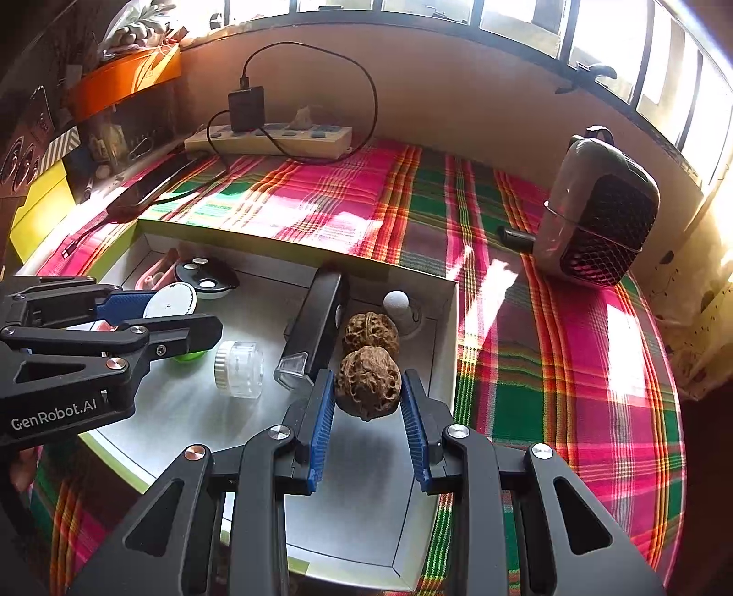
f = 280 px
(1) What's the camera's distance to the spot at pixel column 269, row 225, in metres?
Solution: Roughly 0.216 metres from the viewpoint.
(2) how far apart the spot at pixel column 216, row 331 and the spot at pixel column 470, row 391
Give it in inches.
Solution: It's about 5.4 inches.
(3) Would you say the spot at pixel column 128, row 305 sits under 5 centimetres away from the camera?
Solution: no
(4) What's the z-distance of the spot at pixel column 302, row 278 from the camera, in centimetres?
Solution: Roughly 16.9 centimetres.
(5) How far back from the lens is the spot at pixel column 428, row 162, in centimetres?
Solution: Close to 34.1 centimetres.
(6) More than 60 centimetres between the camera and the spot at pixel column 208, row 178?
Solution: no
